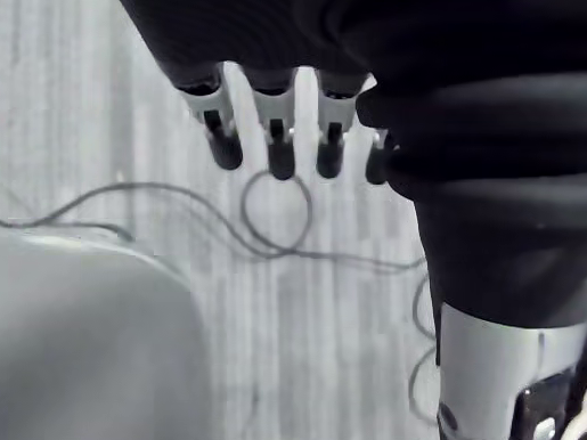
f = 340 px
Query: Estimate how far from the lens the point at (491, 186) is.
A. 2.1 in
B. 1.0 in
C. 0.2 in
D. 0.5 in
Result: A
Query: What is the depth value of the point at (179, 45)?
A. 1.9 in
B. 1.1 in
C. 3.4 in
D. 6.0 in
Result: C
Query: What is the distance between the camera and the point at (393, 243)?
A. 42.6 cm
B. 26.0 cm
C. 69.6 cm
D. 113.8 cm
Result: C
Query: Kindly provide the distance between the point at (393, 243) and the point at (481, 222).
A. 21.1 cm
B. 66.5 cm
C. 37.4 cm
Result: B
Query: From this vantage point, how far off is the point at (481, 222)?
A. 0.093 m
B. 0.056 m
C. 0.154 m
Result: B
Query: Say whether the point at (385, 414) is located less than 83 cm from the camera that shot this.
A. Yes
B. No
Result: A
